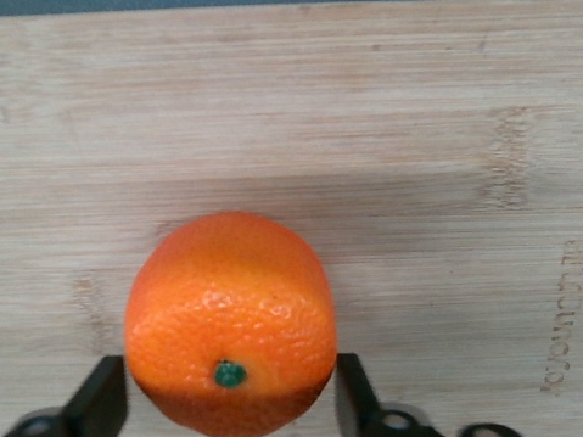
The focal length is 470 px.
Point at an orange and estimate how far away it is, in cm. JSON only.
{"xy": [231, 326], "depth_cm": 12.5}
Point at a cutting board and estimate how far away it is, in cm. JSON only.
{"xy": [450, 146], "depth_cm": 16.6}
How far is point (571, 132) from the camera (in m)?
0.165
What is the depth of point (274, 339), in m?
0.126
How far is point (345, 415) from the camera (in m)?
0.139
